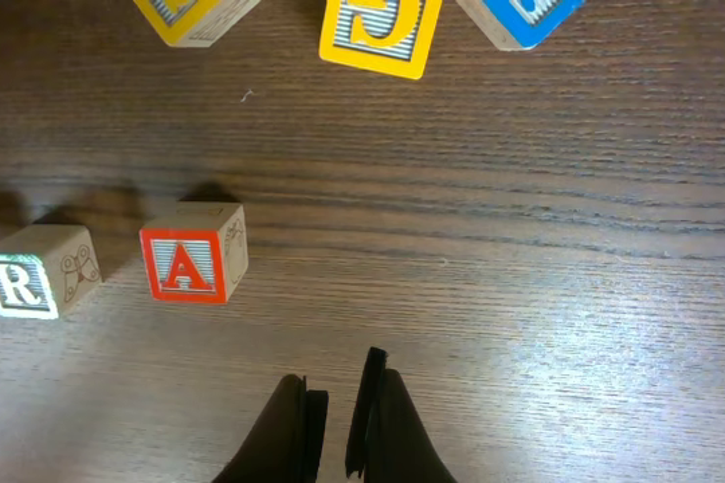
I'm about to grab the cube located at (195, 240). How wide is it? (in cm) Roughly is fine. 4 cm.
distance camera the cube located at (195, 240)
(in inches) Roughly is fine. 6 in.
